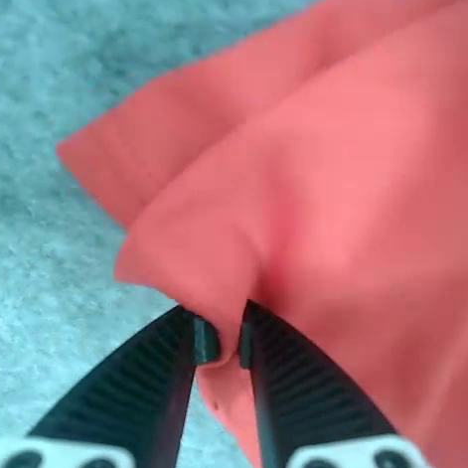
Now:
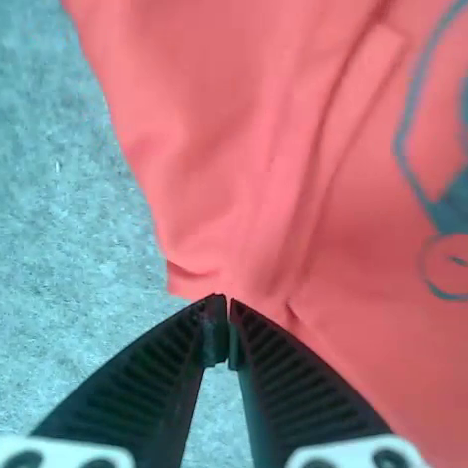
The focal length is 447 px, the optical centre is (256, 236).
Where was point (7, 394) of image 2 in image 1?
hidden
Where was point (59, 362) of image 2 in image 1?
hidden
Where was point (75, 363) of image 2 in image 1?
hidden
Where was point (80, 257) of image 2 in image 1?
hidden
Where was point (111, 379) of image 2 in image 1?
on the gripper
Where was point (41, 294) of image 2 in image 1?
hidden
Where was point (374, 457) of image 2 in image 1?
on the gripper
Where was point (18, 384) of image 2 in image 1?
hidden
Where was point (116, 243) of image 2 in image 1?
hidden
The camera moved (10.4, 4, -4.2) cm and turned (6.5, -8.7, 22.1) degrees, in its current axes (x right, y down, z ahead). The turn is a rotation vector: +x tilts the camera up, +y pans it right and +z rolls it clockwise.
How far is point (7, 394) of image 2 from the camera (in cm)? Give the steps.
In image 1: hidden, so can't triangulate
Depth ≈ 21.0 cm
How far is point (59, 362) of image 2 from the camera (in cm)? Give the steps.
In image 1: hidden, so can't triangulate
Depth ≈ 20.0 cm
